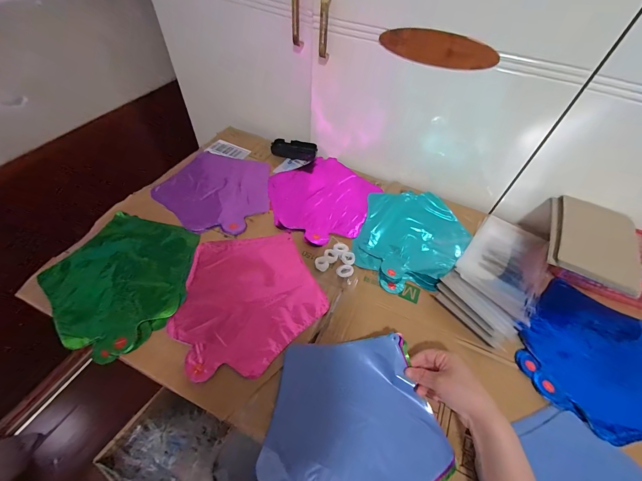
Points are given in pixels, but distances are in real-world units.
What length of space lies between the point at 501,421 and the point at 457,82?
55.7 centimetres

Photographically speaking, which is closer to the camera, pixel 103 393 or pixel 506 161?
pixel 506 161

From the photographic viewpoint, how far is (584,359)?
1.531ft

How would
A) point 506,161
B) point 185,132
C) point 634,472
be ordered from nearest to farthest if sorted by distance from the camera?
point 634,472, point 506,161, point 185,132

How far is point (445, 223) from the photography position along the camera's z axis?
1.999 feet

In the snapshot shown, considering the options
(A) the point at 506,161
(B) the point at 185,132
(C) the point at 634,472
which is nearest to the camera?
(C) the point at 634,472

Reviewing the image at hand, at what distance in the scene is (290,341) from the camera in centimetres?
44.7

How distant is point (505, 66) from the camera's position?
0.51m

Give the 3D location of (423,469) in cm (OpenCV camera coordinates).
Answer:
(12.4, 27.9, 35.5)

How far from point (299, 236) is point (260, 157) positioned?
0.28m

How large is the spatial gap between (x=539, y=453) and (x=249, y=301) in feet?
1.49

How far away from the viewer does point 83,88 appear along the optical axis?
0.91 metres

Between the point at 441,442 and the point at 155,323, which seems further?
the point at 155,323

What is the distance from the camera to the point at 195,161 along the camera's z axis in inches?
28.04

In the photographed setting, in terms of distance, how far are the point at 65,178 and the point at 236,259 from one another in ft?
2.08

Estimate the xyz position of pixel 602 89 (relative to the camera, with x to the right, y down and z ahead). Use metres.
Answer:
(0.441, -0.236, 0.458)

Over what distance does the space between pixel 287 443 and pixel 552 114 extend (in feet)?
2.18

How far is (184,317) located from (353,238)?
1.082 feet

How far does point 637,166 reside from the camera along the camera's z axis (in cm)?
50.7

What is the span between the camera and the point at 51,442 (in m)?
1.00

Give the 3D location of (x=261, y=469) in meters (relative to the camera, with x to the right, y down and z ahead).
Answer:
(-0.072, 0.276, 0.351)

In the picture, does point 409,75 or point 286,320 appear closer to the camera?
point 286,320

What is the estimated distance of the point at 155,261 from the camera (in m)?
0.52
